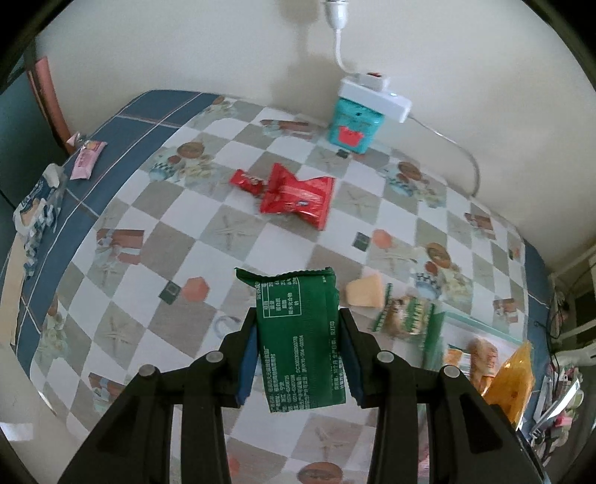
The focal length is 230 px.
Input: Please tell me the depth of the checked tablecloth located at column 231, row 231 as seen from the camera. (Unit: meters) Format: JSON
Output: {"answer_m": 0.268}
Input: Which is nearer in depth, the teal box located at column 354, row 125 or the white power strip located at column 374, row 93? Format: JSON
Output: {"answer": "white power strip"}
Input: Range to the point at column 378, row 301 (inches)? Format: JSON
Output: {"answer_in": 8.7}
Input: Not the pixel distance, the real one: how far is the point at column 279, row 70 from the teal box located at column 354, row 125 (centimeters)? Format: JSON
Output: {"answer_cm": 19.2}
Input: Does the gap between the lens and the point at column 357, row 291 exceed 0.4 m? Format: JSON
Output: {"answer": false}
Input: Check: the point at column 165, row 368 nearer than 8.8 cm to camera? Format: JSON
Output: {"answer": false}
